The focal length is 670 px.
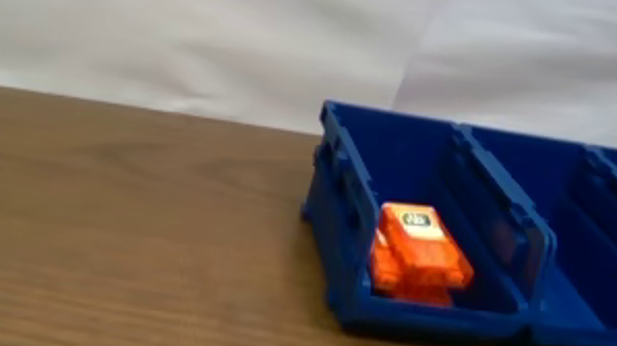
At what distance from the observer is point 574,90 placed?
26.32 inches

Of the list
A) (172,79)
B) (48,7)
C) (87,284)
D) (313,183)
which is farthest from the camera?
(172,79)

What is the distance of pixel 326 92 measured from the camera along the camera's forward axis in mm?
628

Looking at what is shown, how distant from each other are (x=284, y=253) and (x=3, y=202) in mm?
193

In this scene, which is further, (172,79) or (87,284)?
(172,79)

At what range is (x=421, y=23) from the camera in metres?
0.609

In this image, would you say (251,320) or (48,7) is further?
(48,7)

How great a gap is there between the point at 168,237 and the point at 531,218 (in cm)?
21.5

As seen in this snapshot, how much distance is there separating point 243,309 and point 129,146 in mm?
210

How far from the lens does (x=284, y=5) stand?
1.913ft

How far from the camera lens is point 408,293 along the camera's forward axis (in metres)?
0.416

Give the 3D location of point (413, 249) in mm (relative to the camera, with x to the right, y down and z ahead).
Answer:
(59, 46, 415)

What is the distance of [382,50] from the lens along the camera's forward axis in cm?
61.6

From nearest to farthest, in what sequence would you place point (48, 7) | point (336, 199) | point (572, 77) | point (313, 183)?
1. point (336, 199)
2. point (313, 183)
3. point (48, 7)
4. point (572, 77)

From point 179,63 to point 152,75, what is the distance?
0.089 ft

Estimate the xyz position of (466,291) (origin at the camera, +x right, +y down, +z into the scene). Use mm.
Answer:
(94, 73, 436)

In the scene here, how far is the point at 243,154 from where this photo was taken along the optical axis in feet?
1.890

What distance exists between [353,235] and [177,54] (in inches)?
10.75

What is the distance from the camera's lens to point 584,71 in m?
0.660

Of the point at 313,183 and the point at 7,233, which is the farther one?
the point at 313,183

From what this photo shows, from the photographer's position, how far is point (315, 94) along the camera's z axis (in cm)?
62.7

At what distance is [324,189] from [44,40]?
0.951ft

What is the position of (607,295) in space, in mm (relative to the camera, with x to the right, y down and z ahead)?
(190, 81, 479)
